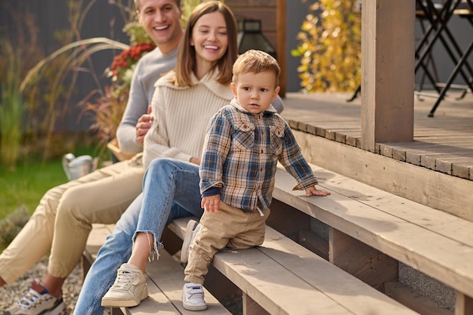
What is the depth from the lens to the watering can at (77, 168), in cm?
861.4
